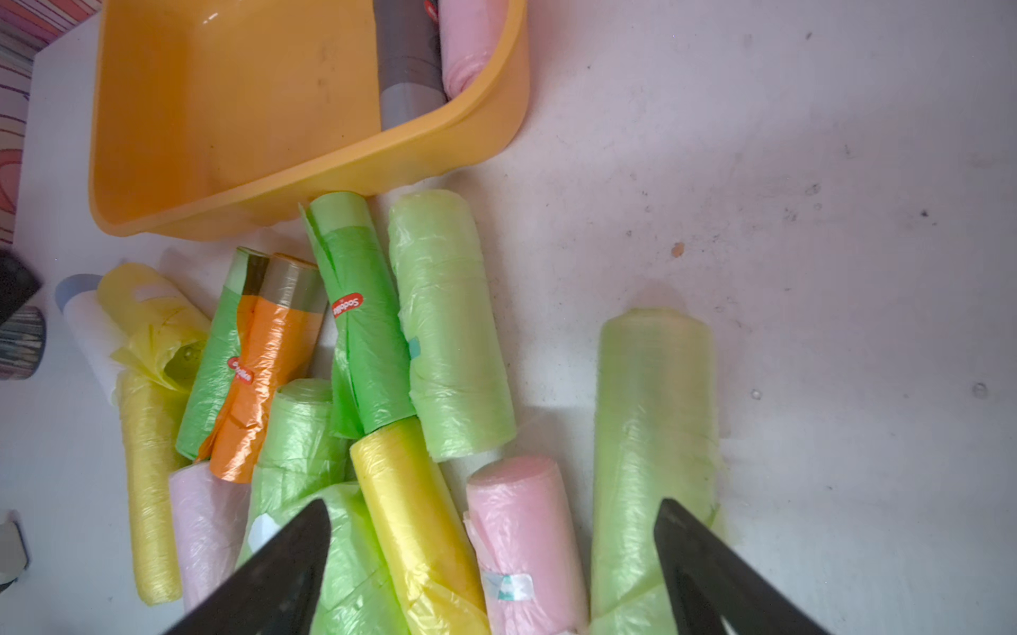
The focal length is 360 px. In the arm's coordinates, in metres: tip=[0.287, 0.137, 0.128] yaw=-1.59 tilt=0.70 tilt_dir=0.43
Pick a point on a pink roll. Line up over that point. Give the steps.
Pink roll: pixel (523, 538)
Spot straight below the gripper: (563, 443)
Error right in the picture ≈ -0.013 m
Error up in the picture ≈ -0.034 m
Picture right, in the arm's axes = (cos(yaw), sin(yaw)) = (cos(-1.59), sin(-1.59)) = (-0.019, -1.000)
Picture up, in the arm's axes = (-sin(yaw), cos(yaw)) = (1.000, -0.019)
Move = error right * picture right + error up * picture up = -0.013 * (-0.019, -1.000) + (-0.034) * (1.000, -0.019) = (-0.034, 0.014) m
Goal = tip + move = (0.287, 0.137) + (-0.034, 0.014) = (0.253, 0.151) m
Distance to move = sqrt((-0.034)^2 + 0.014^2) = 0.037 m
Lined up to begin with (within 0.02 m)? 0.037 >= 0.02, so no
